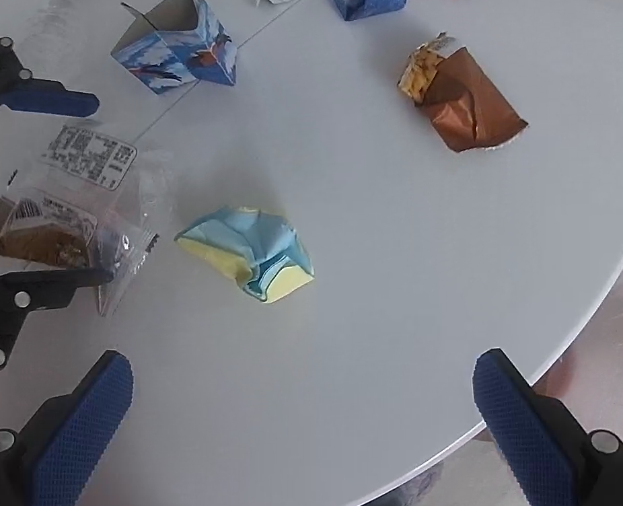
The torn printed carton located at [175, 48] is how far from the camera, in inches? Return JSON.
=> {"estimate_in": 7.7}
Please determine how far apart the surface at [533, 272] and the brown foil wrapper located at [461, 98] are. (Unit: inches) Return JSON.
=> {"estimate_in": 3.4}
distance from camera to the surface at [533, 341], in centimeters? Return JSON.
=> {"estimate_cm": 16.6}
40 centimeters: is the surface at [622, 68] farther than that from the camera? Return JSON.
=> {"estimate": false}
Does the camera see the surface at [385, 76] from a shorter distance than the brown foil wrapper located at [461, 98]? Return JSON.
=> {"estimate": false}
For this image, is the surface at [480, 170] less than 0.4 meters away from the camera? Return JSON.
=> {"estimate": true}
